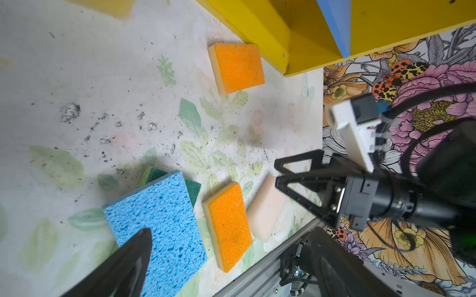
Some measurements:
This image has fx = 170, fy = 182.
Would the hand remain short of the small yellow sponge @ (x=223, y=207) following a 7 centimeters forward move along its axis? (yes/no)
Yes.
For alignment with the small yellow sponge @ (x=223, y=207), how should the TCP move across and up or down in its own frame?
Left by 1.0 centimeters and down by 10.9 centimeters.
